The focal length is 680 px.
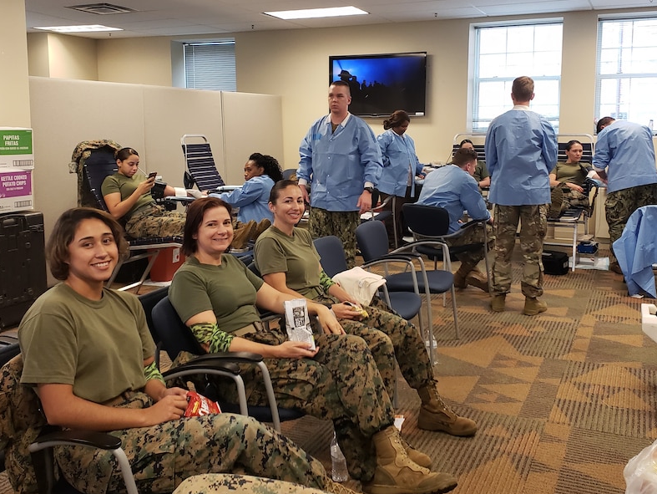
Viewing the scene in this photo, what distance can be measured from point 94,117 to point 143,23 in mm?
3066

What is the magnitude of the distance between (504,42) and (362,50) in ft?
5.94

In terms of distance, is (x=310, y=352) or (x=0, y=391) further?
(x=310, y=352)

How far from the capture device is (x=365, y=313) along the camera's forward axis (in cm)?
299

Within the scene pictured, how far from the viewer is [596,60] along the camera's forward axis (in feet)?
24.7

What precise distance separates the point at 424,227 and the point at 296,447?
3.14 m

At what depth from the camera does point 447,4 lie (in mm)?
7103

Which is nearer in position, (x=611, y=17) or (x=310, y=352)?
(x=310, y=352)

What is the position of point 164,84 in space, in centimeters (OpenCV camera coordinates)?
(-239, -237, 985)

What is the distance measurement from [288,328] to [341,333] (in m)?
0.27

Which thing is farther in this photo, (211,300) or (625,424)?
(625,424)

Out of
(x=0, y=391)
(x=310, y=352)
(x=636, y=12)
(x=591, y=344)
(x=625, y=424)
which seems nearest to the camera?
(x=0, y=391)

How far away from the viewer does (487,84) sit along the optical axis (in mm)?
8284

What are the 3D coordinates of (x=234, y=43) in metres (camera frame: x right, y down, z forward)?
(-1.36, -2.94, 9.68)

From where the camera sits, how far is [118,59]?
400 inches

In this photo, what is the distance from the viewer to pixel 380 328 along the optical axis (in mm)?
2993

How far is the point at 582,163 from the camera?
714cm

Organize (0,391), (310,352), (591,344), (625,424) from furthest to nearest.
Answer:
(591,344)
(625,424)
(310,352)
(0,391)

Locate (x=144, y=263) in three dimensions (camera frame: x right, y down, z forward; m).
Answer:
(-1.60, 0.14, 5.98)

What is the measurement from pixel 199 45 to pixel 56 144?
494cm

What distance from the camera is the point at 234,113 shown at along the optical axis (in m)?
8.17

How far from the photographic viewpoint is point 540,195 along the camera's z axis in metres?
4.83

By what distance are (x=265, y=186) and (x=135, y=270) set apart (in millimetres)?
1553
